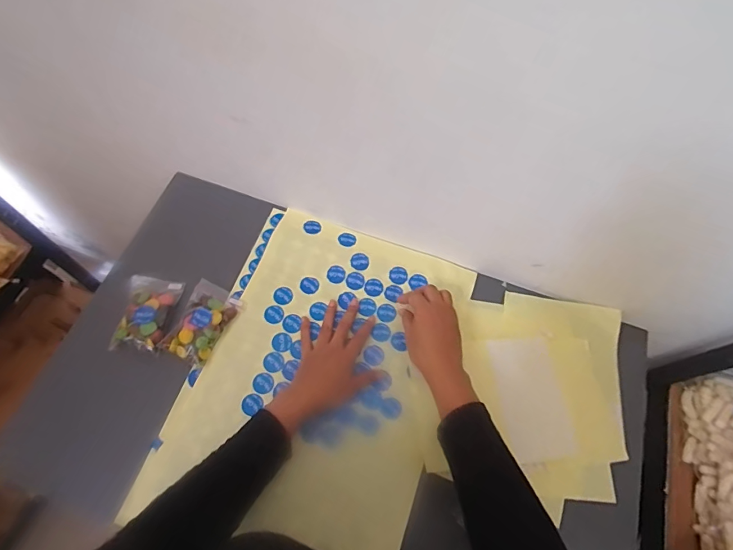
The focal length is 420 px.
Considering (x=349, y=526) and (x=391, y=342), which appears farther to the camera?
(x=391, y=342)

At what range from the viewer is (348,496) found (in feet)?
1.711

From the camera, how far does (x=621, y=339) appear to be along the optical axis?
62.8 cm

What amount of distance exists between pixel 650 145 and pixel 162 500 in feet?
2.167

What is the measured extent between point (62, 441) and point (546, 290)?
0.756 meters

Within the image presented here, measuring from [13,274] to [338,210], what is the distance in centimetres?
68.2

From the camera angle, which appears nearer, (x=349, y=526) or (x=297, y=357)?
(x=349, y=526)

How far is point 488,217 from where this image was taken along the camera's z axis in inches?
24.79

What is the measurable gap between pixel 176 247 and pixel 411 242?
37.4 centimetres

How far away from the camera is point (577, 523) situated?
56.1 cm

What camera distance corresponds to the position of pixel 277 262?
25.71 inches

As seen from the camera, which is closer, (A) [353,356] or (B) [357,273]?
(A) [353,356]

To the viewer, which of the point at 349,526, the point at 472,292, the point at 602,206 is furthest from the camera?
the point at 472,292

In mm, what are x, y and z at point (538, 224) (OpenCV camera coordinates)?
(239, -71, 609)

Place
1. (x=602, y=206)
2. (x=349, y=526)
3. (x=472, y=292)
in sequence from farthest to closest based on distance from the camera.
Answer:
(x=472, y=292), (x=602, y=206), (x=349, y=526)

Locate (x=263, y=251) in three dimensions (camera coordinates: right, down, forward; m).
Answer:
(-0.166, -0.038, 0.662)

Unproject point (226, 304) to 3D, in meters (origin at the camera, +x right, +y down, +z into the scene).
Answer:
(-0.207, 0.043, 0.608)

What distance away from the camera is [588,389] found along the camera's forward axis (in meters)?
0.593

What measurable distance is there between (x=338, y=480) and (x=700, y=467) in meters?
0.472

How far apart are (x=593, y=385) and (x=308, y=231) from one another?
1.527ft

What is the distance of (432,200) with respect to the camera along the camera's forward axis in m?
0.630

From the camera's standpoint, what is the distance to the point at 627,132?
0.520m

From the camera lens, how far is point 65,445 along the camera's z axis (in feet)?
2.001
